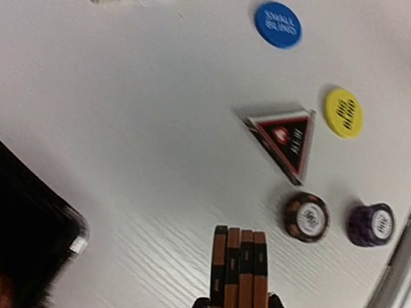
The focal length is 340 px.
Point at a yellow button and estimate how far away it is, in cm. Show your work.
Pixel: (343, 111)
Endpoints: (334, 88), (351, 137)
Span in pixels = √((351 - 334)² + (137 - 88)²) = 52 px
True span ≈ 5.1 cm
Distance = focal length · true span / span in pixels = 340 · 5.1 / 52 = 33.3 cm
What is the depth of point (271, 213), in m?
0.265
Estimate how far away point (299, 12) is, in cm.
33.4
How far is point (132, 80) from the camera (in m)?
0.239
